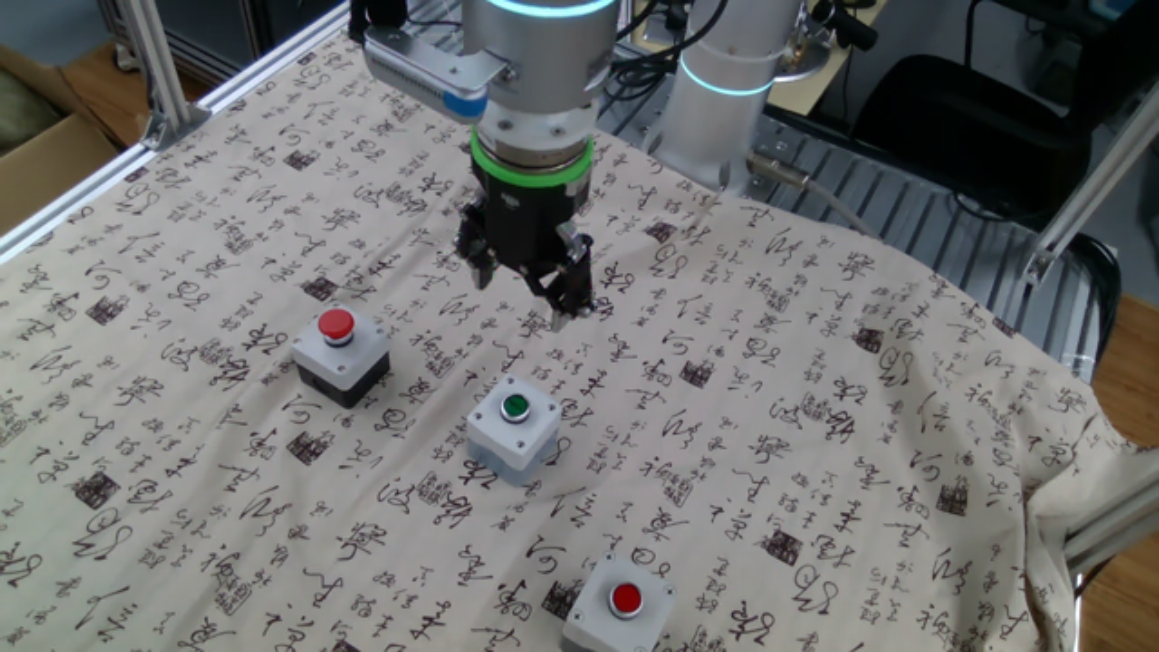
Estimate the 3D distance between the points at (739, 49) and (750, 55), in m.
0.016
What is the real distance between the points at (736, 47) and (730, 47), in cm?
0.6
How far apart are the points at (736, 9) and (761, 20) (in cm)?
3.2
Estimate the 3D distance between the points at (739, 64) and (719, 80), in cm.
3.3
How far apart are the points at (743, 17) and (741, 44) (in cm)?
3.3
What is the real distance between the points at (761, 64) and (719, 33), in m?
0.066
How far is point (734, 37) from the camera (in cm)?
96.0
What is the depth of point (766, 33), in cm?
95.5
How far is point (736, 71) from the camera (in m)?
0.994
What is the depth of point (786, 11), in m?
0.941
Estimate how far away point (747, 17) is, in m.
0.939
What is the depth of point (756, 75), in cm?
100.2
